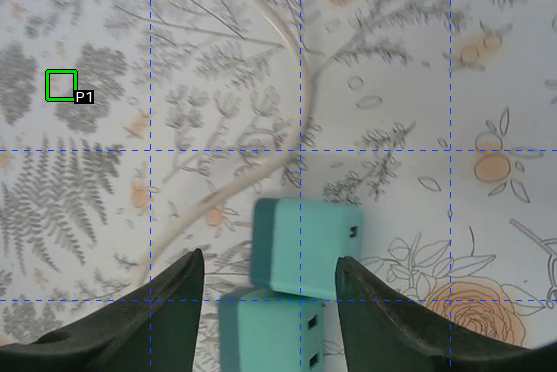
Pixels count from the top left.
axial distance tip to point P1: 174 millimeters
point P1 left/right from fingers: 151 millimeters left
